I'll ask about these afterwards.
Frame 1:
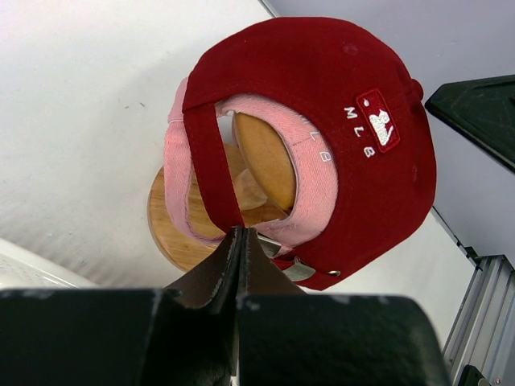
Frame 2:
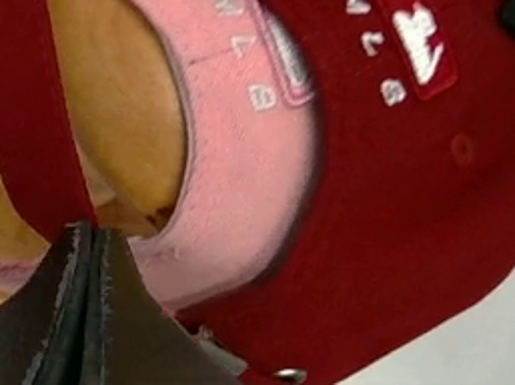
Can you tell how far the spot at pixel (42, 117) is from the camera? Approximately 152 mm
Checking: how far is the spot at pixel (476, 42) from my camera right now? Approximately 197 mm
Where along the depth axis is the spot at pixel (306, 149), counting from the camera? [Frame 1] Approximately 145 mm
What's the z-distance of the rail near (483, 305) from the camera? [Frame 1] Approximately 530 mm
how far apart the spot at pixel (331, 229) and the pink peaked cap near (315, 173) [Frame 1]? Approximately 29 mm
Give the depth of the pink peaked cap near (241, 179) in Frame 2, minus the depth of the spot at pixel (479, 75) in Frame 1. -254 mm
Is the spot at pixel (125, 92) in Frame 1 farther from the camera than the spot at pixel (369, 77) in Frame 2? Yes
